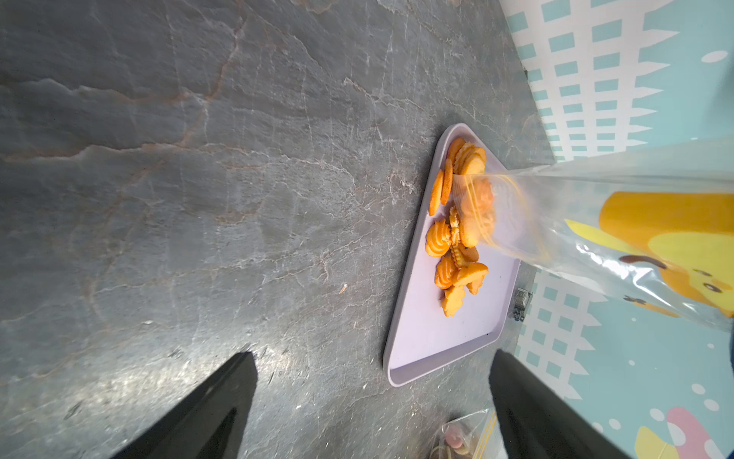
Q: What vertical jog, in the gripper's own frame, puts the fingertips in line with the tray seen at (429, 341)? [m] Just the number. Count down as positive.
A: 0.187
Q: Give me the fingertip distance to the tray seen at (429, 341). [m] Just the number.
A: 0.261
